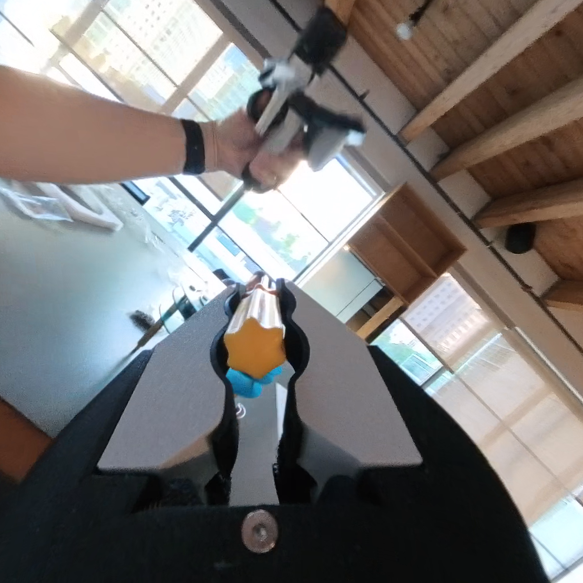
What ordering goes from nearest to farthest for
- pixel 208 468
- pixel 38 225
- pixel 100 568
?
pixel 100 568 < pixel 208 468 < pixel 38 225

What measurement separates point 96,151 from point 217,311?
11.09 inches

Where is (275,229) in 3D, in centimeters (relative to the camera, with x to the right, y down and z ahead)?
(-21.8, -72.5, 385.2)

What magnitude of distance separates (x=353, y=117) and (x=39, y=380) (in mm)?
321

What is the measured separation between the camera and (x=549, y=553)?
4.574m

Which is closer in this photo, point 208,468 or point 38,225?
point 208,468

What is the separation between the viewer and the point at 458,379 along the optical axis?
401.4 centimetres

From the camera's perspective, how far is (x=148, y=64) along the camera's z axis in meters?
3.533

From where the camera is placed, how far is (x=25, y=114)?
249 mm

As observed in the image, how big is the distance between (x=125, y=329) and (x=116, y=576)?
27.2cm

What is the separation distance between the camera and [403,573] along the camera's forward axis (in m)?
0.044

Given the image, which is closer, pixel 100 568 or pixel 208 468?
pixel 100 568

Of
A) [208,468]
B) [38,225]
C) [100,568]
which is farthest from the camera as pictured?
[38,225]

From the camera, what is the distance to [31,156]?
10.38 inches

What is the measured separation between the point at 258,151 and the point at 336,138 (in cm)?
10.6

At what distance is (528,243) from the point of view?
10.961 ft

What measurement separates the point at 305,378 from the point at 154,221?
87.0 centimetres

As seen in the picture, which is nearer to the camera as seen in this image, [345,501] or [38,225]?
[345,501]

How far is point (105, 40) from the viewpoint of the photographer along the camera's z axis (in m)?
3.468

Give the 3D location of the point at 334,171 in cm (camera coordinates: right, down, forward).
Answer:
(47.4, -135.7, 378.5)

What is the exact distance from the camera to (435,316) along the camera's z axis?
12.889 feet

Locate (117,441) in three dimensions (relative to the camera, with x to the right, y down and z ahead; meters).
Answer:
(-0.038, 0.033, 0.063)

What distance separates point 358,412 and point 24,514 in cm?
6.9
